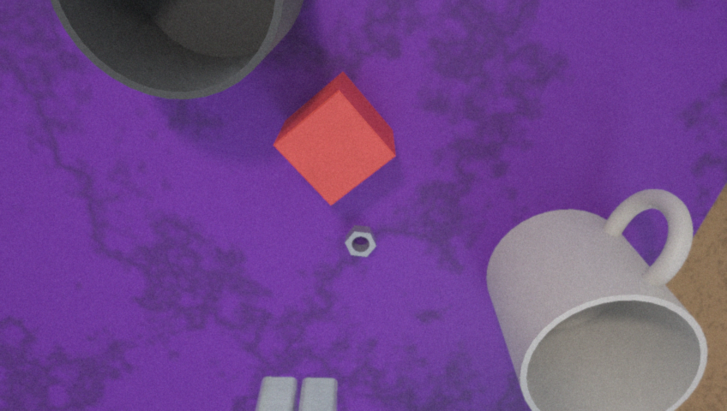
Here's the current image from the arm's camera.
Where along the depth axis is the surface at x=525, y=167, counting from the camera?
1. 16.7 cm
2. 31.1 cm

2

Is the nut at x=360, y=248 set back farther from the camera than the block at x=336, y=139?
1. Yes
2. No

1

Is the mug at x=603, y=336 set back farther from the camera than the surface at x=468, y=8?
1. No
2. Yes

2

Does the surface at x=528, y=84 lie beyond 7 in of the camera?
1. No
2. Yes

2

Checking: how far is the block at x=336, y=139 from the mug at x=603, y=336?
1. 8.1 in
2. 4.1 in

1

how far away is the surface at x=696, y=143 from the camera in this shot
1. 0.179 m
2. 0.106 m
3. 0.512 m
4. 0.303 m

4

